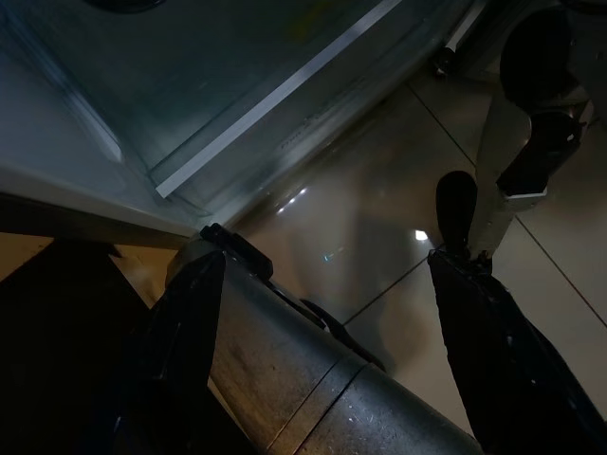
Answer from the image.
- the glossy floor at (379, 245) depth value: 24.9 inches
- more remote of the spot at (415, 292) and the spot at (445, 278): the spot at (415, 292)
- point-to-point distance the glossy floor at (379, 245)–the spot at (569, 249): 12.6 inches
